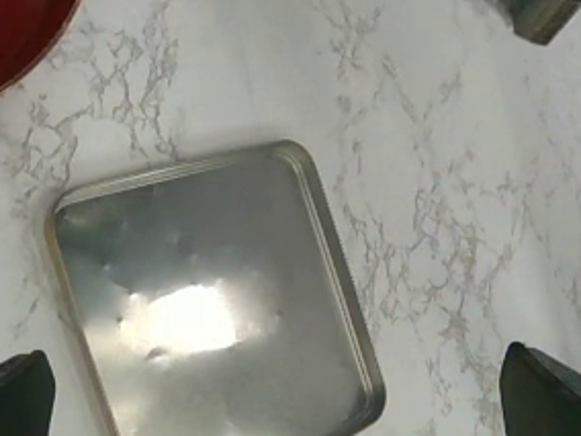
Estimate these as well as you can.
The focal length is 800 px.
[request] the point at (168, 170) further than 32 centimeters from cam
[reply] yes
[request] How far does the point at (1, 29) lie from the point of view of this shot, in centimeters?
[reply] The point at (1, 29) sits 39.9 centimeters from the camera.
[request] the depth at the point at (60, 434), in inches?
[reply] The range from the camera to the point at (60, 434) is 15.0 inches.
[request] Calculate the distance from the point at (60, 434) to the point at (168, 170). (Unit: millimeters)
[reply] distance from the point at (60, 434) to the point at (168, 170) is roughly 154 millimeters
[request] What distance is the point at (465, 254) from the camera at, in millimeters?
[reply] From the viewpoint of this photo, the point at (465, 254) is 608 millimeters away.
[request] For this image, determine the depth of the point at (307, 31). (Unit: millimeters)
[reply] Along the camera's viewing axis, the point at (307, 31) is 548 millimeters out.
